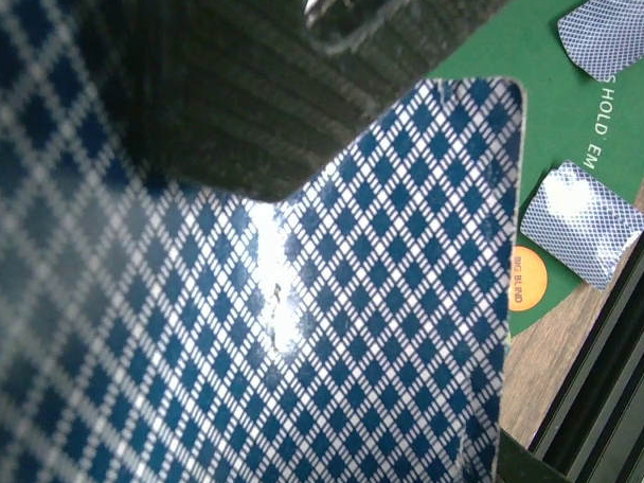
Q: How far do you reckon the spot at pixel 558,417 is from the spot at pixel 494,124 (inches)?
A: approximately 14 inches
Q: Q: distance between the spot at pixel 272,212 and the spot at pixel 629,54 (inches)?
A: approximately 15 inches
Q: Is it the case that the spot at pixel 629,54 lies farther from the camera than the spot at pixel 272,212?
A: yes
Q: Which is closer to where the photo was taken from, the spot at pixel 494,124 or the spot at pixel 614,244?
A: the spot at pixel 494,124
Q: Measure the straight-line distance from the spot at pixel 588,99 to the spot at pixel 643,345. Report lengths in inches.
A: approximately 8 inches
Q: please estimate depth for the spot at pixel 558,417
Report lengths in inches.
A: approximately 12 inches
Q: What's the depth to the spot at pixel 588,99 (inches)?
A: approximately 13 inches
